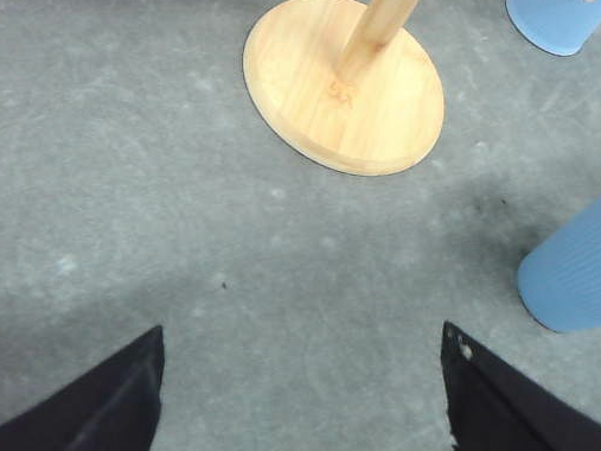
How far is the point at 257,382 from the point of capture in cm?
28.3

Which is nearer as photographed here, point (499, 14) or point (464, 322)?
point (464, 322)

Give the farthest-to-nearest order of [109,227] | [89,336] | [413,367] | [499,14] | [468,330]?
1. [499,14]
2. [468,330]
3. [413,367]
4. [109,227]
5. [89,336]

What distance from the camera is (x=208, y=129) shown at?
339 mm

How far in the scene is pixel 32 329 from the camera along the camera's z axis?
0.851 feet

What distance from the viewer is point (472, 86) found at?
439 mm

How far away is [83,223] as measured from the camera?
28.9 centimetres

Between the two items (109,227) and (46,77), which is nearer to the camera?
(109,227)

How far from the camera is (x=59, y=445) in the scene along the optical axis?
0.263 ft

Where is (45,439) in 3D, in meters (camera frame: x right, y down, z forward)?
(-0.038, 0.032, 0.081)

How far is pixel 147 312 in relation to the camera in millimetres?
280

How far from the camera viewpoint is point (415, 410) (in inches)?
11.96

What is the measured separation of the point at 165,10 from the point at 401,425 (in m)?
0.30

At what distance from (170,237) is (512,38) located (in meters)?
0.37

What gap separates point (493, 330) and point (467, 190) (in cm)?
10.2

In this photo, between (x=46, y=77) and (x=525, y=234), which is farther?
(x=525, y=234)

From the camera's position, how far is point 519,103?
0.45 m

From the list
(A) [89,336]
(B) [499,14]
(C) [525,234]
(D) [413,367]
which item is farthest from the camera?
(B) [499,14]

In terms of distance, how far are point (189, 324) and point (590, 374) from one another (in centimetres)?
26.0

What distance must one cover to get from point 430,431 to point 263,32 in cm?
27.7

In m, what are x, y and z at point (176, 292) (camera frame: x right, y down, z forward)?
(-0.066, 0.036, 0.289)

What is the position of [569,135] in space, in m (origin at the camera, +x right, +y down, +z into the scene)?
(0.226, -0.075, 0.450)

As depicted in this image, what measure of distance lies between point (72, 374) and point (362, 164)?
0.21 meters
